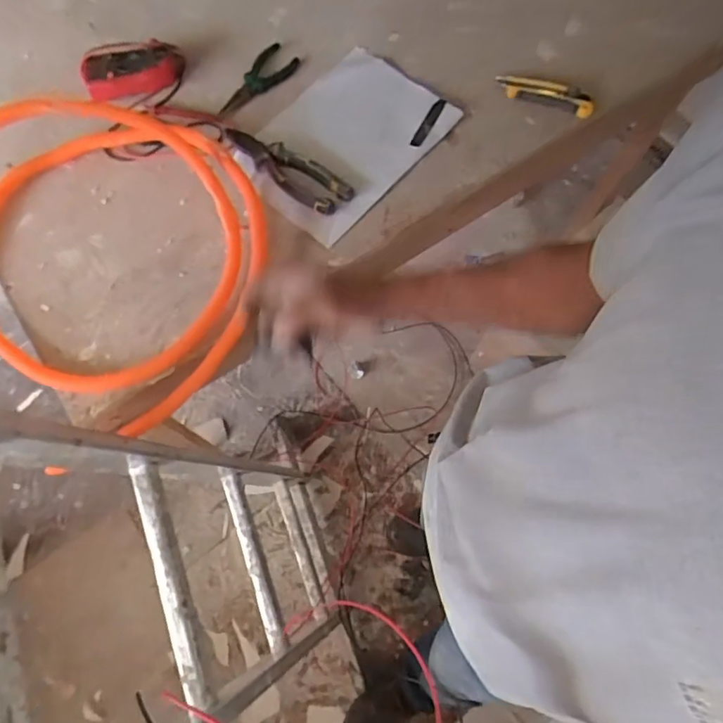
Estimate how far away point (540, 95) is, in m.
0.822
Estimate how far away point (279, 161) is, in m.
0.761
